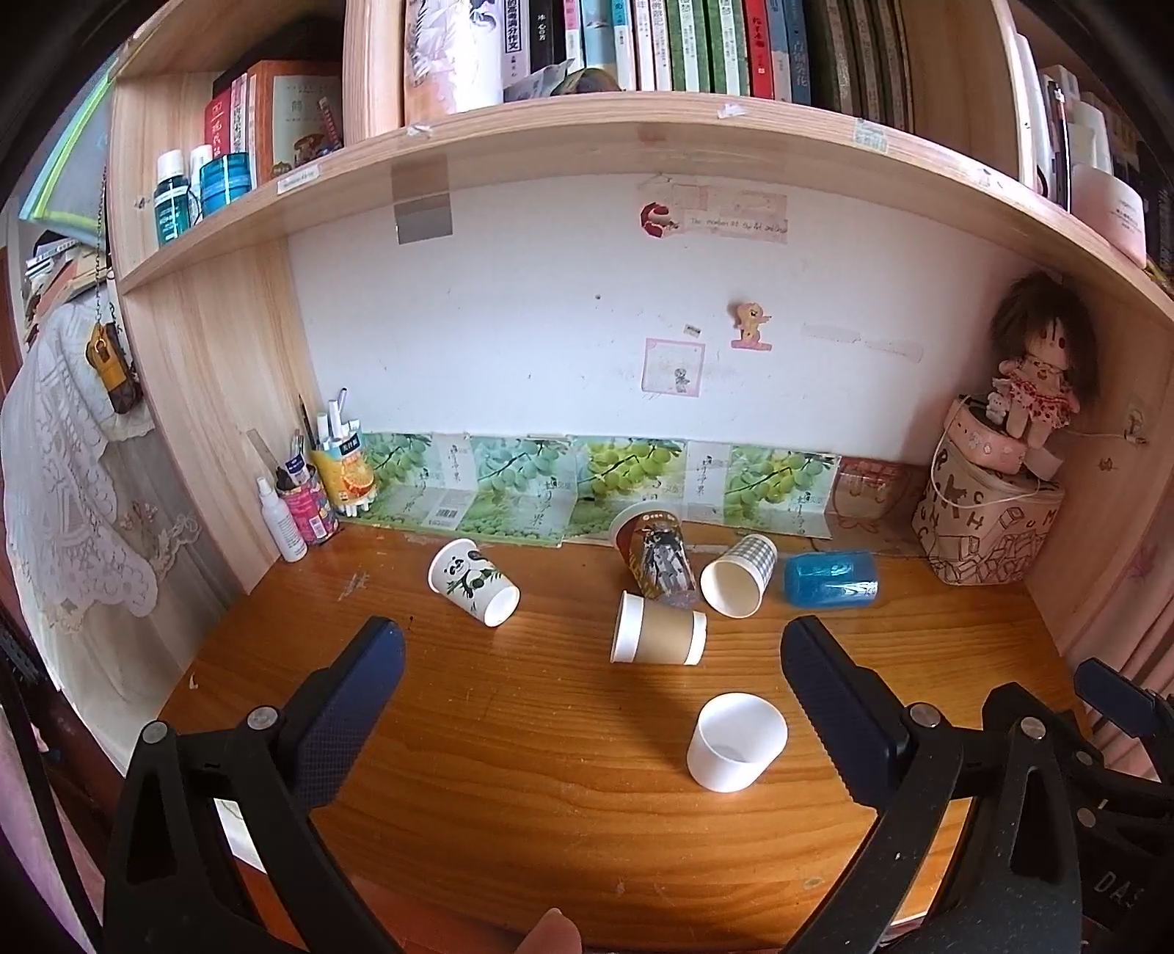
(1) Can you tell me which is farther away, the dark printed cup at pixel [655, 555] or the wooden desk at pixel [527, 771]?
Solution: The dark printed cup is more distant.
(2) Can you tell me which is farther away, the panda-print cup at pixel [474, 582] or the plain white cup at pixel [736, 742]?
Solution: The panda-print cup is more distant.
(3) Can you tell me which is farther away, the brown sleeved cup at pixel [659, 638] or the bookshelf?
Solution: The brown sleeved cup is more distant.
(4) Work out how far the blue cup at pixel [830, 578] is from the camera's viewpoint.
Solution: Roughly 17.7 inches.
(5) Estimate the camera's range to the checked cup at pixel [738, 574].
Solution: About 18.3 inches from the camera.
